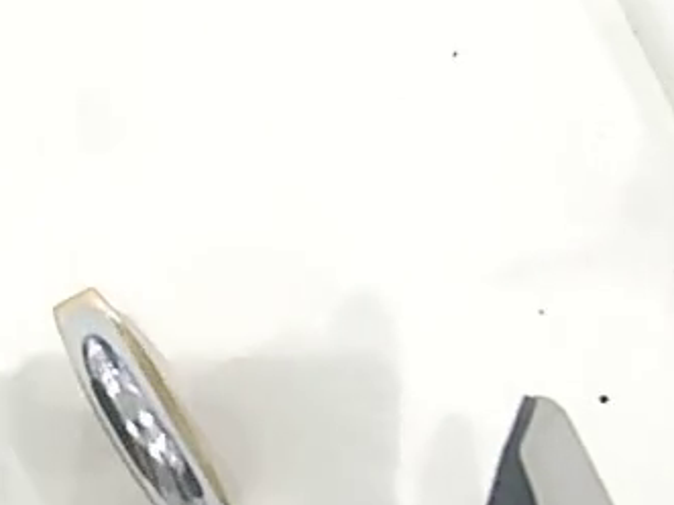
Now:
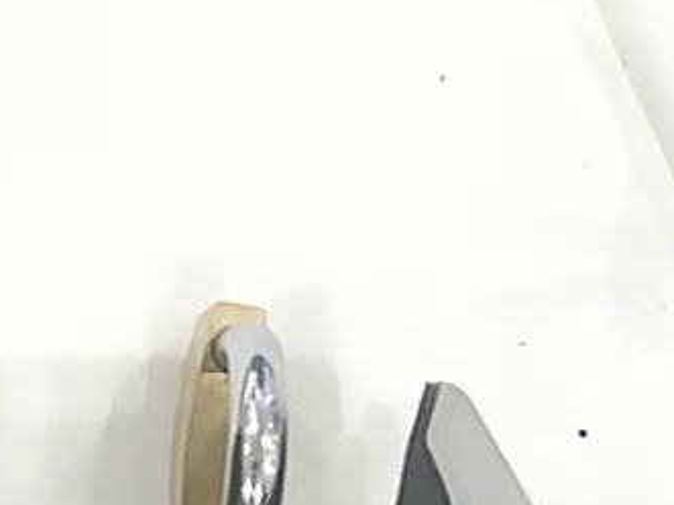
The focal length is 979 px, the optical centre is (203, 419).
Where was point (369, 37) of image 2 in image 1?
[380, 18]
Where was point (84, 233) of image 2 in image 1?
[107, 219]
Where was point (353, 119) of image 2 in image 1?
[366, 98]
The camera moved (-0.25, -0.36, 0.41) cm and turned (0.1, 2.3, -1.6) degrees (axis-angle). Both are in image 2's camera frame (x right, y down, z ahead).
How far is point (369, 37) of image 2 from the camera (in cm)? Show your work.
In image 1: (380, 18)
Lens distortion: small
With the camera's turn undone = (380, 18) rotated by (-0.1, -2.3, 1.6) degrees = (351, 27)
Parallax in x = 351 − 369 = -18 px
Pixels from centre = 351 − 203 = 148 px
Depth = (focal length × move right − pixels from centre × move ahead) / parallax = (979 × (-0.25) − 148 × 0.41) / (-18) = (-244.75 − 60.68) / (-18) = -305.43 / (-18) = 17.0 cm
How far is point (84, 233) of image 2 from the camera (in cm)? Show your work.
In image 1: (107, 219)
Lens distortion: small
With the camera's turn undone = (107, 219) rotated by (-0.1, -2.3, 1.6) degrees = (73, 217)
Parallax in y = 217 − 233 = -16 px
Pixels from centre = 217 − 419 = -202 px
Depth = (focal length × move down − pixels from centre × move ahead) / parallax = (979 × (-0.36) − (-202) × 0.41) / (-16) = (-352.44 − (-82.82)) / (-16) = -269.62 / (-16) = 16.9 cm
